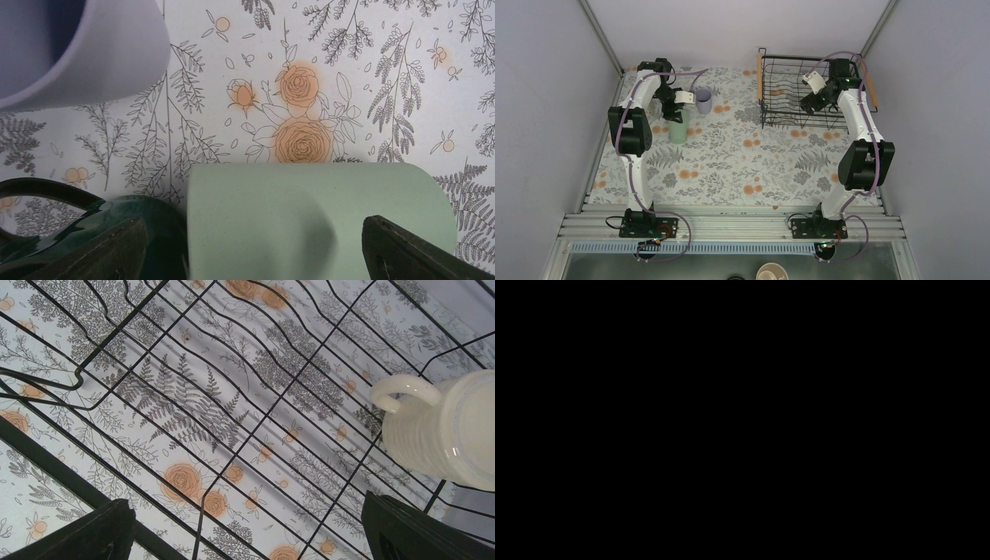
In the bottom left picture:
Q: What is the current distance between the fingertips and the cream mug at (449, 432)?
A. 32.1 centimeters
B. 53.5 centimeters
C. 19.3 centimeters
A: C
